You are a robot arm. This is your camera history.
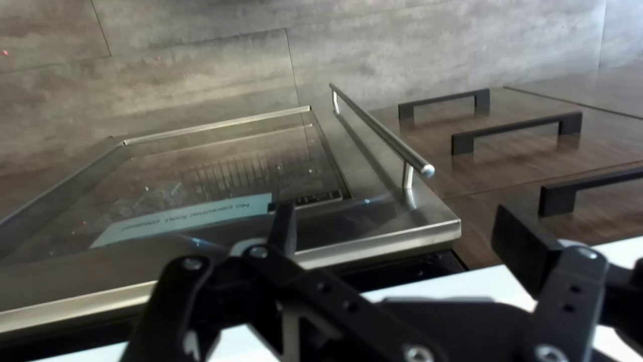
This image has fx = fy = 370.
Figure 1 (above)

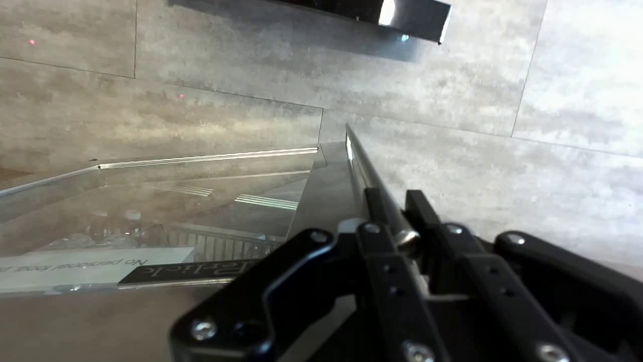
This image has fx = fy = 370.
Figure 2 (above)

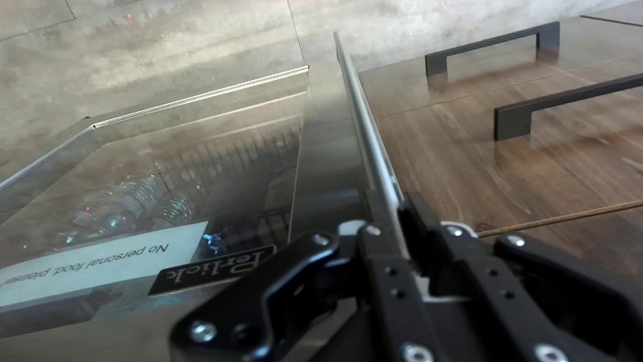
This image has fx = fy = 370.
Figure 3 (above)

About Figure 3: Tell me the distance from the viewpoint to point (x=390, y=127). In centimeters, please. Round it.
49
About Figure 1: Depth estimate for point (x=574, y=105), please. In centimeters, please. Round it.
76
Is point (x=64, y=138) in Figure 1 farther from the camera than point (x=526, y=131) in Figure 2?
yep
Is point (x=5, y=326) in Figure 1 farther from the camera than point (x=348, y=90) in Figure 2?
nope
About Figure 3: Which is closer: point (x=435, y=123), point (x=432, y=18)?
point (x=435, y=123)
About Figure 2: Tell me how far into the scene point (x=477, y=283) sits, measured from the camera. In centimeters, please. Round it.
10
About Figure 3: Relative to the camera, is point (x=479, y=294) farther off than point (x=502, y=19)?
nope
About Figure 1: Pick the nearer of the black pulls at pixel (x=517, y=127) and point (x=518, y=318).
point (x=518, y=318)
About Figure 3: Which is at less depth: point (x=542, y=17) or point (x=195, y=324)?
point (x=195, y=324)
